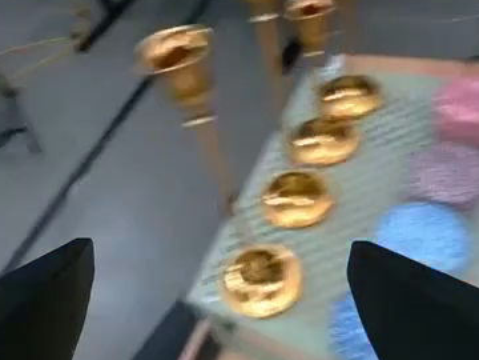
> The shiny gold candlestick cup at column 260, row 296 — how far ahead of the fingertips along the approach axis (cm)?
20.6 centimeters
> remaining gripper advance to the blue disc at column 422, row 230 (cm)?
18.7 centimeters
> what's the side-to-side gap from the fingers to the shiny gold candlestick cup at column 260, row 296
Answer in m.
Right: 0.056 meters
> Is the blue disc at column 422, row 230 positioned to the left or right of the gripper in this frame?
Right
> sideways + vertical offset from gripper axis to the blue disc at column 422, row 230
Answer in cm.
Right: 16.7 centimeters / down: 8.4 centimeters
